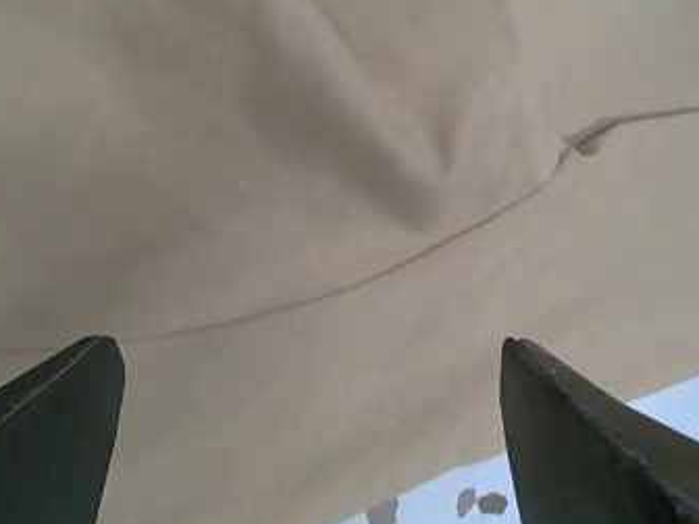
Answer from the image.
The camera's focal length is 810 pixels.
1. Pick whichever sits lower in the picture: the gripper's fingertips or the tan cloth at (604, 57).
the gripper's fingertips
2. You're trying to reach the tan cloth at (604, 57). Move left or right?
right
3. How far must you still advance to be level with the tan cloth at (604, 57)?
around 13.6 centimeters
